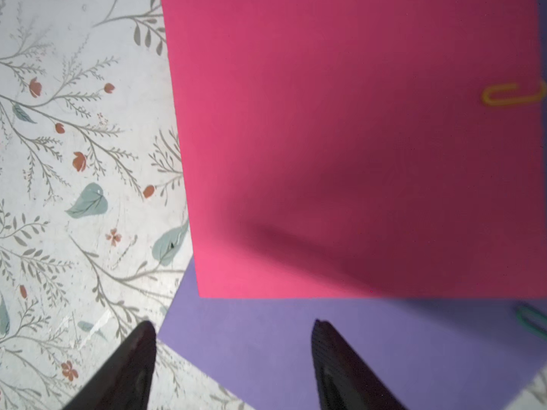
> Which horizontal and vertical shift centers the end effector on the green paperclip @ (523, 309), in cm? Roughly is fine. Number only. Positive means right and up.
[11, 0]
> how far do I still have to push forward to be even with the green paperclip @ (523, 309)
Give it in cm. Roughly is fine. Number only.
1
> do i go right to grab the purple document? Reply YES or NO.
YES
> how much up/down does the arm need to go, in the gripper frame, to face the purple document straight on
Give it in cm. Roughly is fine. Number only. Use signs: + is up.
-2
